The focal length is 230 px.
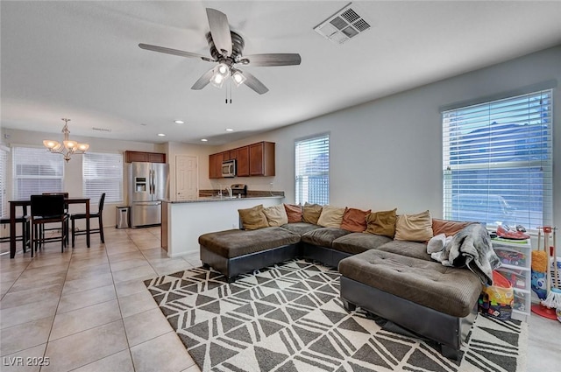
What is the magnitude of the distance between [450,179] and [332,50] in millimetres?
2225

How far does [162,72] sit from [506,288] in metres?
4.13

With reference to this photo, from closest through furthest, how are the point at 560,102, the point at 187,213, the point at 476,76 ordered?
the point at 560,102 < the point at 476,76 < the point at 187,213

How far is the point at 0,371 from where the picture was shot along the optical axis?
151 cm

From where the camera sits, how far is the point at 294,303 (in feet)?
7.77

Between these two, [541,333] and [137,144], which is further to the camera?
[137,144]

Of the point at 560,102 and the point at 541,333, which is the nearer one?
the point at 541,333

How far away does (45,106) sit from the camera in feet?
12.1

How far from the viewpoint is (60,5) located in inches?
64.4

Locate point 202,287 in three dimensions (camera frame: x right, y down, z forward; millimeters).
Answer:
(-929, 1218, 2732)

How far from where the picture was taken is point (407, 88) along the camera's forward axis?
10.6ft

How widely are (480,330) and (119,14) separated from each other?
12.6ft

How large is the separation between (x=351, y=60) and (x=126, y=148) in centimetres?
690

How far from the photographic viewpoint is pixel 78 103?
359 centimetres

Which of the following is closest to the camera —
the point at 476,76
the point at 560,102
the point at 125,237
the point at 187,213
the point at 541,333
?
the point at 541,333

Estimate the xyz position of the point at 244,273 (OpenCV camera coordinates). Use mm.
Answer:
(-477, 1149, 2992)

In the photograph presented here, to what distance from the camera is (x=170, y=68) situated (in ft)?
8.41

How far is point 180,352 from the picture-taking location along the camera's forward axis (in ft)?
5.55

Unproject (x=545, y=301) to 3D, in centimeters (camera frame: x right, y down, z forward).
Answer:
(249, 109, 214)

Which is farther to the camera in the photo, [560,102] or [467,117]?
[467,117]

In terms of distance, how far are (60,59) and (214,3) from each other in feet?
6.22

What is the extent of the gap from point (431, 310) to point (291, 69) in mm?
2621

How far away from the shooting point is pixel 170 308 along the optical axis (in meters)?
2.27
